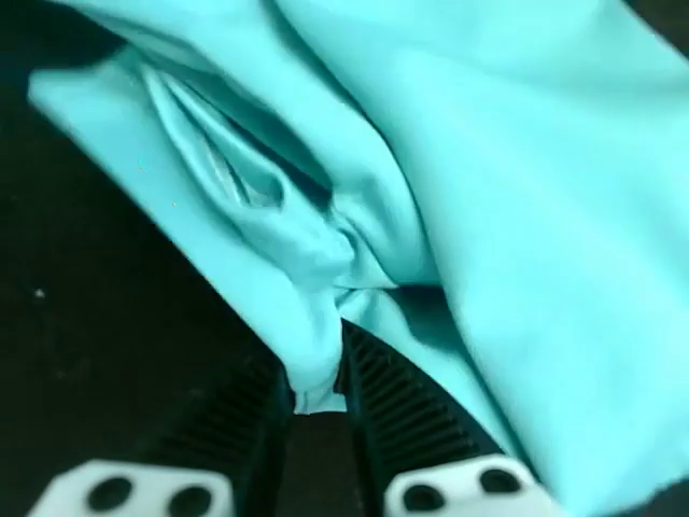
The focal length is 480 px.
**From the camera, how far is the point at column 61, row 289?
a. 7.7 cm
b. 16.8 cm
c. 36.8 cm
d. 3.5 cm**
b.

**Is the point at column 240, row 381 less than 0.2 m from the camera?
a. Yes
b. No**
a.

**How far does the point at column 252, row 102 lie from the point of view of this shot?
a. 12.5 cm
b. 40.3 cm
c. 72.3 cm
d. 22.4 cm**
a.

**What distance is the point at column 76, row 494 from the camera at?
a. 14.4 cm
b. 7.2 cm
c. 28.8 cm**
b.

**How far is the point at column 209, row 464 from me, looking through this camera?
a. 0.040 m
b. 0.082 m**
b.

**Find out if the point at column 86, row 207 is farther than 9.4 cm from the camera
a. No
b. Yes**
b.

